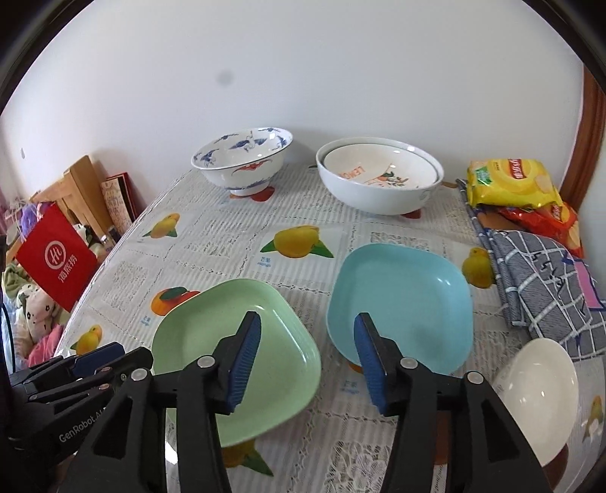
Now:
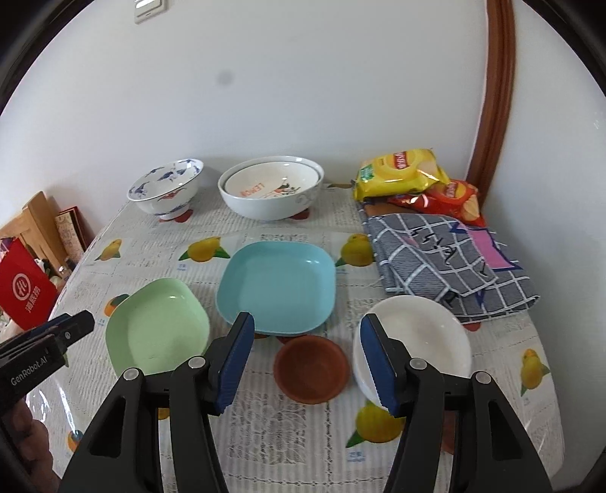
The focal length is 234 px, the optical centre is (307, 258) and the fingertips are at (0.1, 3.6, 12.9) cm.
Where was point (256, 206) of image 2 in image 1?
[365, 195]
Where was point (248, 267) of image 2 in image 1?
[359, 275]
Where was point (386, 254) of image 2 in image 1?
[515, 280]
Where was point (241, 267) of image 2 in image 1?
[351, 274]
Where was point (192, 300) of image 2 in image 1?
[286, 315]
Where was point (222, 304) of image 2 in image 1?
[332, 323]
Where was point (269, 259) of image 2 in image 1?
[388, 269]
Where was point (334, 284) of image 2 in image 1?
[471, 313]
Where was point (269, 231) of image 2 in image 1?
[380, 229]
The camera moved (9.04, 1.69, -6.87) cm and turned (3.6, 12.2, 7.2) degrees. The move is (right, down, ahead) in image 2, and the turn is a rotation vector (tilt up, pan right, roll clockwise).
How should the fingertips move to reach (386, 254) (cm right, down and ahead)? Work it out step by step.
In image 1: (515, 280)
Lens distortion: too large to triangulate
Depth: about 30.2 cm
Right of the camera: about 10.5 cm
Down from the camera: about -0.6 cm
From the fingertips = (right, down, depth) - fingertips = (10.5, -0.6, 30.2) - (0.1, 3.6, 12.9) = (10.4, -4.2, 17.3) cm
Between the fingers? no
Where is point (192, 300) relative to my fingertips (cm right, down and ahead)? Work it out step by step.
In image 1: (286, 315)
Lens distortion: too large to triangulate
Depth: about 25.7 cm
Right of the camera: about -14.1 cm
Down from the camera: about 5.1 cm
From the fingertips = (right, down, depth) - fingertips = (-14.1, 5.1, 25.7) - (0.1, 3.6, 12.9) = (-14.2, 1.5, 12.8) cm
Between the fingers? no
